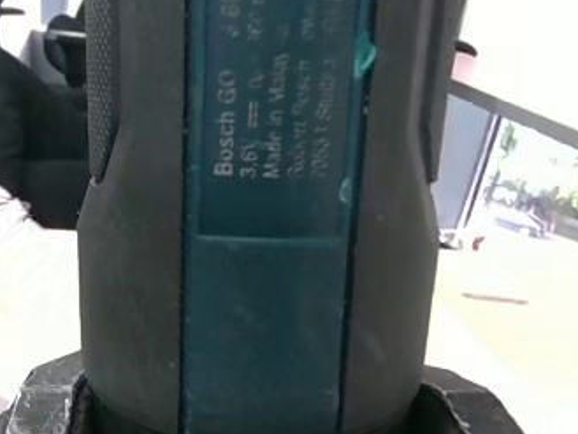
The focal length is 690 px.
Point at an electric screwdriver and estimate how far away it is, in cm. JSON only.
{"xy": [271, 16], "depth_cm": 5.7}
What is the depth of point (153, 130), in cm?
6.1
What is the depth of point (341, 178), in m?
0.06
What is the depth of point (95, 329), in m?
0.07
